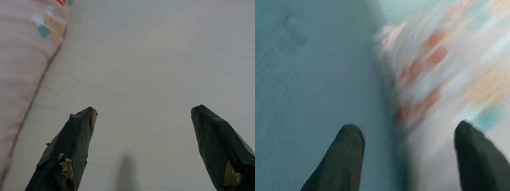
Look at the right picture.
I'd like to know how much farther the pillow near (492, 95) is than the spot at pixel (271, 10) from where the camera is. A rough figure will do.
=> 8 centimetres
Camera distance of the spot at pixel (292, 105)? A rough figure will do.
=> 18 centimetres
I'm checking: the spot at pixel (507, 124) further than 50 centimetres from the camera? Yes or no?
=> no
Note to self: check how much farther the spot at pixel (495, 80) is from the camera than the spot at pixel (471, 155). A rough figure will do.
=> 20 centimetres
Calculate the distance from the pillow near (492, 95) to the spot at pixel (271, 10). A rough figure will do.
=> 21 centimetres
